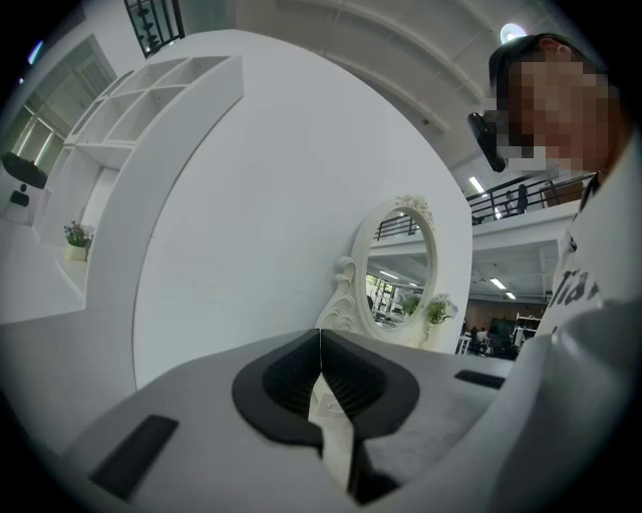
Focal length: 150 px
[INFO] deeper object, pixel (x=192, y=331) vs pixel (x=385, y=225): Pixel (x=385, y=225)
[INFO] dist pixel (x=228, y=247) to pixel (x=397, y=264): 73.1 centimeters
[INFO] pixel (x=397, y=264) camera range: 67.8 centimeters
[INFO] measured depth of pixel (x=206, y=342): 45.5 centimeters
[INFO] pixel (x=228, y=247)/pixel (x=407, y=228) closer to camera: Pixel (x=228, y=247)
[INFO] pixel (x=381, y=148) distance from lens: 72.1 centimeters
